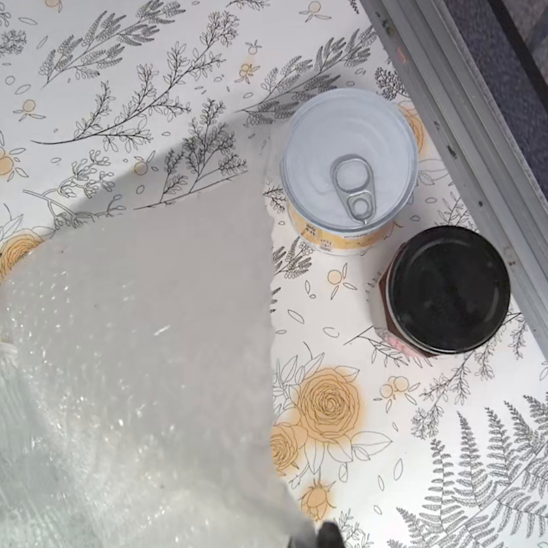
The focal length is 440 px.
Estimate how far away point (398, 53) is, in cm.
31.1
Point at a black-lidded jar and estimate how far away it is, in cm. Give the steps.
Position in the image: (441, 307)
Endpoints: (391, 262), (498, 329)
Size in pixels = √((498 − 391)² + (329 − 262)²) = 126 px
Actual size ≈ 5.6 cm
Depth = focal length × actual size ÷ size in pixels = 440 × 5.6 ÷ 126 = 19.6 cm
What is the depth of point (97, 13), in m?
0.31
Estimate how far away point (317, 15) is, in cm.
31.0
